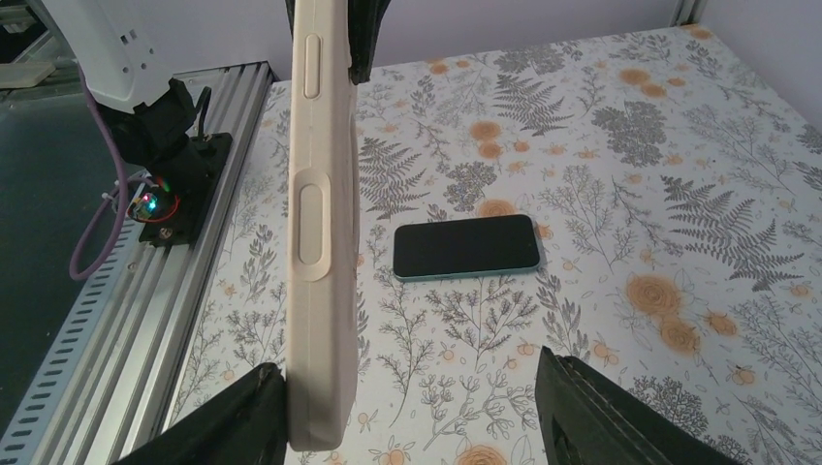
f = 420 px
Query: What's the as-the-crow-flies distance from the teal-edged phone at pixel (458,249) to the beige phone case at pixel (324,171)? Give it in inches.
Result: 13.3
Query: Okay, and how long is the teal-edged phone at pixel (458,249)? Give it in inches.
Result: 5.8
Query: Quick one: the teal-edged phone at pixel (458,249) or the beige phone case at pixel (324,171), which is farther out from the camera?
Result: teal-edged phone
